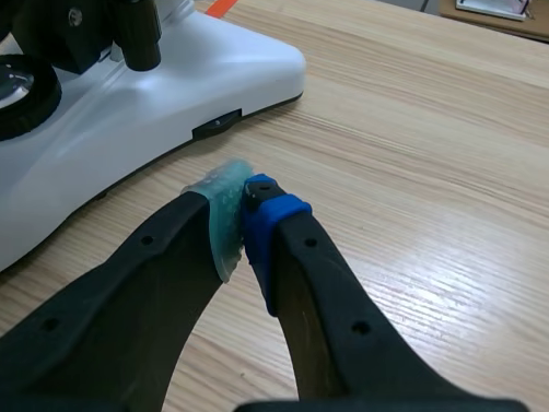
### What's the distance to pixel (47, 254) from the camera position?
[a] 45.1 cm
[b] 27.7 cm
b

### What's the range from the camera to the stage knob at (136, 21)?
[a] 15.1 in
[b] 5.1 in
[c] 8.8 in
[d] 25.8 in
c

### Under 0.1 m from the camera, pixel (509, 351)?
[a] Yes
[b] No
b

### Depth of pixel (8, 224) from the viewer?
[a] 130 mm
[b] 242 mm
b

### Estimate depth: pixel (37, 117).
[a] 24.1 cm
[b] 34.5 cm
a

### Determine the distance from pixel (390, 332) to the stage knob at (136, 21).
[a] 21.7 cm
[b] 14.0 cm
a

